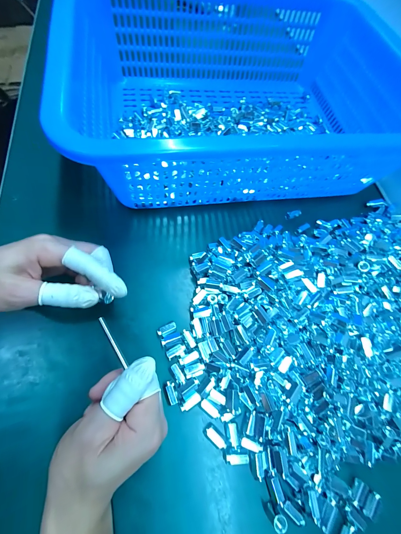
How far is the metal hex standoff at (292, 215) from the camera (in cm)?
34.5
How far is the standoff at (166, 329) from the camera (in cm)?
25.8
